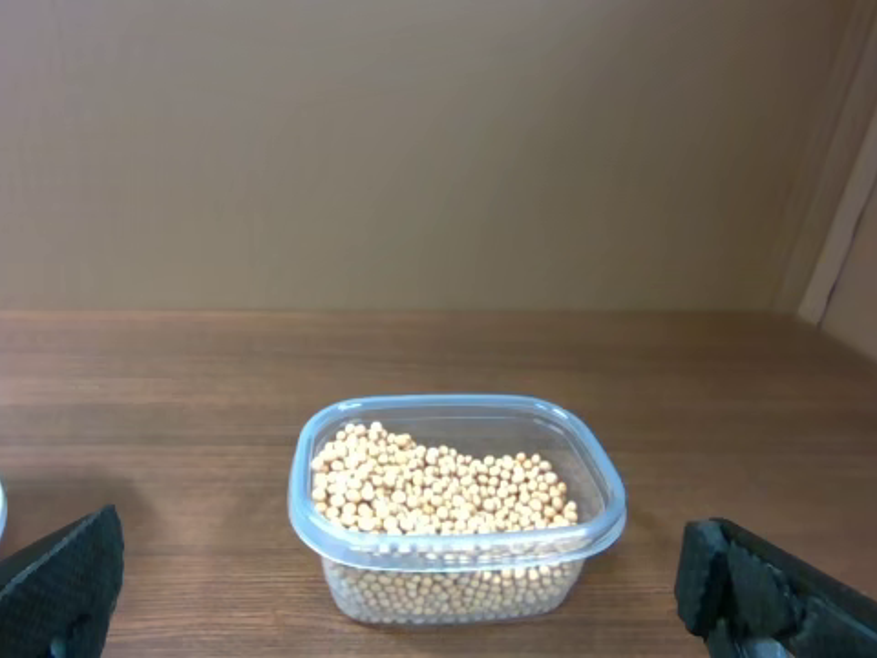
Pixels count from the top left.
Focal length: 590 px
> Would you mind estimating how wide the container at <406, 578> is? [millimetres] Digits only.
155
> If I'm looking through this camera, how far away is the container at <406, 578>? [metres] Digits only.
0.263
